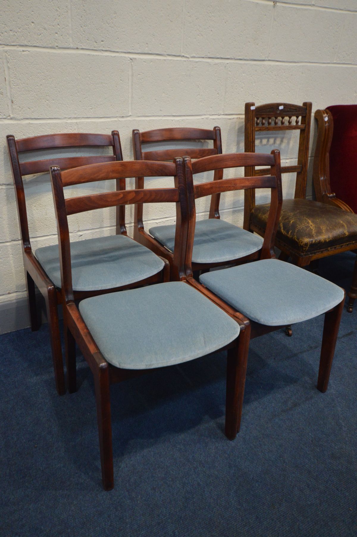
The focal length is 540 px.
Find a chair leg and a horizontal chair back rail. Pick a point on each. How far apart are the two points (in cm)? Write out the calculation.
Chair leg: at (104, 425), depth ~ 139.5 cm
Horizontal chair back rail: at (235, 186), depth ~ 177.1 cm
Difference in the image plane ~ 77.2 cm
Depth difference = 177.1 - 139.5 = 37.6 cm
Total distance = sqrt(difference in the image plane**2 + depth difference**2) = sqrt(77.2**2 + 37.6**2) = 85.9 cm
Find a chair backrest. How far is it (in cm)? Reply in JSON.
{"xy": [116, 201], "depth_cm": 155.9}
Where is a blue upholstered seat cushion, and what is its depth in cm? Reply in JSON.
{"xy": [156, 325], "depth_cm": 143.3}
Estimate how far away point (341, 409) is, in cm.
177.6
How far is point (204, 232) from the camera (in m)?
2.063
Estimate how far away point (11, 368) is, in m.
1.907
